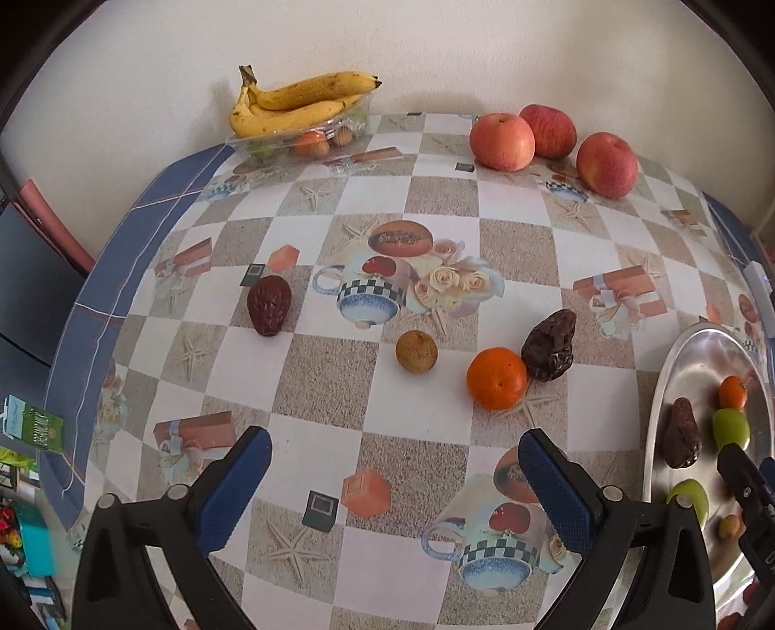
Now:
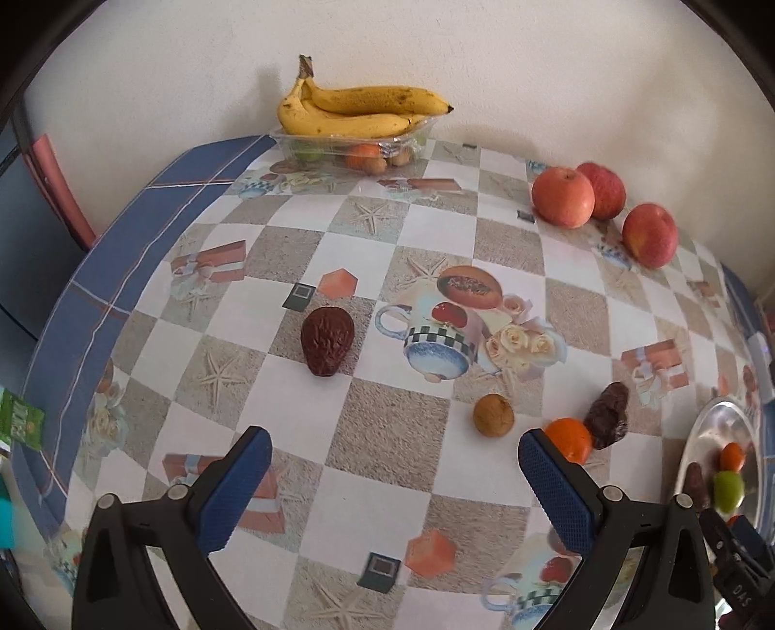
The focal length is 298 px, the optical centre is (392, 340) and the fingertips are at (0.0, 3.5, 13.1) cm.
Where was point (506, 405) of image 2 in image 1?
[424, 339]
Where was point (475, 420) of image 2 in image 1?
[398, 357]
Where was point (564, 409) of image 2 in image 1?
[503, 342]
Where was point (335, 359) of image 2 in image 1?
[273, 318]
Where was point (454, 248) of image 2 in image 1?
[386, 208]
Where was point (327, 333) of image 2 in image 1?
[264, 297]
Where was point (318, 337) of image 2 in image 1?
[257, 301]
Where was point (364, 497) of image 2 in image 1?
[303, 438]
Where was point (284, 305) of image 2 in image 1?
[241, 284]
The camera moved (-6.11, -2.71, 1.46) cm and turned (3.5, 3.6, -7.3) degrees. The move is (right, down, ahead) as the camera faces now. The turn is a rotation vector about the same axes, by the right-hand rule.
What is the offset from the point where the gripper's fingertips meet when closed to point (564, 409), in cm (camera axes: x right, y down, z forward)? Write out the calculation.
Same point in image 1: (503, 342)
Lens distortion: too large to triangulate
Depth ≈ 18.5 cm
Right of the camera ≈ 12.4 cm
Down from the camera ≈ 4.9 cm
Offset = (right, down, depth) − fingertips = (12.4, 4.9, 18.5) − (0.0, 3.5, 13.1) = (12.4, 1.4, 5.4) cm
If I closed now, would that point be between the fingertips? no
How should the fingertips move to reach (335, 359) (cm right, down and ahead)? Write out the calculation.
Same point in image 1: (273, 318)
Lens distortion: too large to triangulate
Depth ≈ 18.4 cm
Right of the camera = (x − centre x) × depth / focal length = (335 − 392) × 18.4 / 298 = -3.5 cm
Down from the camera = (y − centre y) × depth / focal length = (359 − 340) × 18.4 / 298 = 1.2 cm
Offset = (right, down, depth) − fingertips = (-3.5, 1.2, 18.4) − (0.0, 3.5, 13.1) = (-3.5, -2.3, 5.3) cm
If I closed now, would that point be between the fingertips? no
